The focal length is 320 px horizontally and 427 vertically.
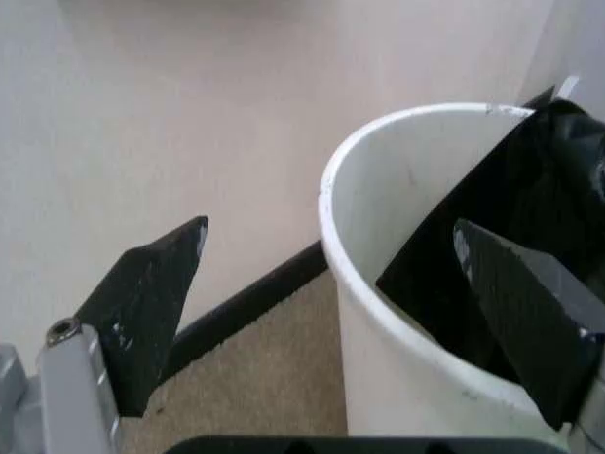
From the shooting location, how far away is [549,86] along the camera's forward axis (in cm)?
86.3

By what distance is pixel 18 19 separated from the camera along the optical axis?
9.93 inches

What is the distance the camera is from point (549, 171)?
0.280 m

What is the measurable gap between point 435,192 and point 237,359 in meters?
0.333

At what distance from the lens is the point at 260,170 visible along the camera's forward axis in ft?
1.424

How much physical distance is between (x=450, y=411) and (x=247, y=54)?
1.095 ft

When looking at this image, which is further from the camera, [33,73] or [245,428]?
[245,428]

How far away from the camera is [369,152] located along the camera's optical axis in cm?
30.8

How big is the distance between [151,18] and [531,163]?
0.375 m

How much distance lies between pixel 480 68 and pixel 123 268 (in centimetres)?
74.7

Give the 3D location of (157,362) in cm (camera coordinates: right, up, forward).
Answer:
(-4.2, -2.9, 9.1)

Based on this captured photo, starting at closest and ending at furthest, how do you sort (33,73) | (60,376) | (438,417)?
(60,376) < (438,417) < (33,73)

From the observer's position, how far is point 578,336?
0.074 meters

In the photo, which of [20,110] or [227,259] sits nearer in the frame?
[20,110]

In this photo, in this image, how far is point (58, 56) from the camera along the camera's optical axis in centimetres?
27.3

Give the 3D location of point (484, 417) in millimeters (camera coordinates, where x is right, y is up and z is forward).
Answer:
(88, -69, 151)

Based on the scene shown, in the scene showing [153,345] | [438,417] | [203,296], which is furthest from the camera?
[203,296]

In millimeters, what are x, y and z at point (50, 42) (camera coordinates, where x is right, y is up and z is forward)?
(-216, 118, 267)

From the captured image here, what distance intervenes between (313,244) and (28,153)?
38.4cm

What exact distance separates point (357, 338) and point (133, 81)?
0.922 ft

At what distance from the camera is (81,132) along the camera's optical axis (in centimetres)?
30.2

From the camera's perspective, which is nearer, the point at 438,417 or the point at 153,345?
the point at 153,345

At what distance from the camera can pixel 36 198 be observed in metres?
0.300
